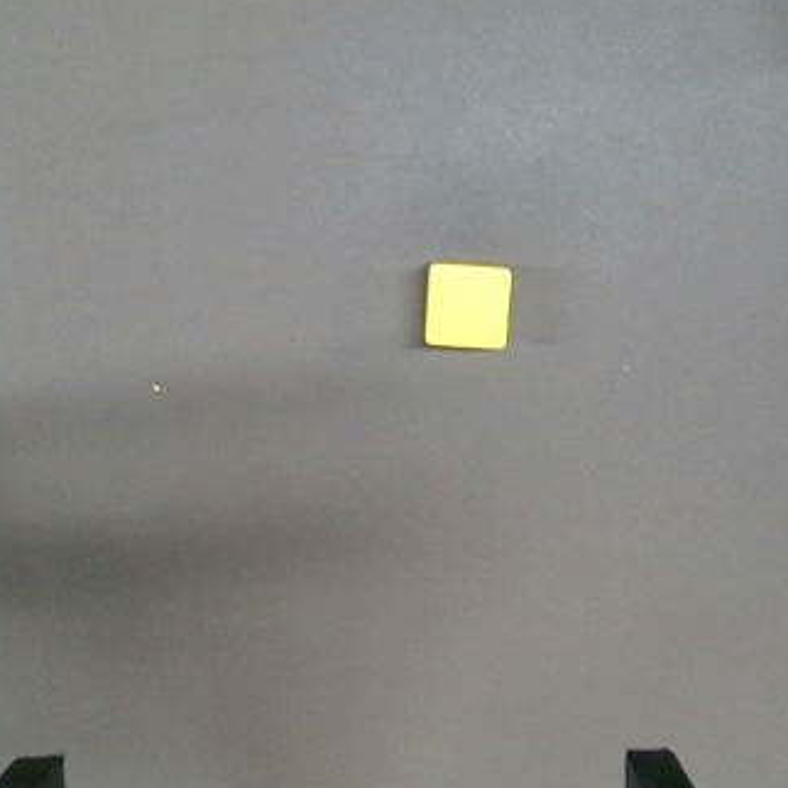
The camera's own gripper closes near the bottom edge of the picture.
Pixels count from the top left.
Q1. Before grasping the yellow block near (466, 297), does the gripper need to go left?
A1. No.

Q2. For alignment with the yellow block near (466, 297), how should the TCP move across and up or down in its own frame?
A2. 4.9 centimeters right / 8.8 centimeters up.

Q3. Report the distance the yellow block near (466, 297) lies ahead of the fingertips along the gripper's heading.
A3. 42.1 centimeters.

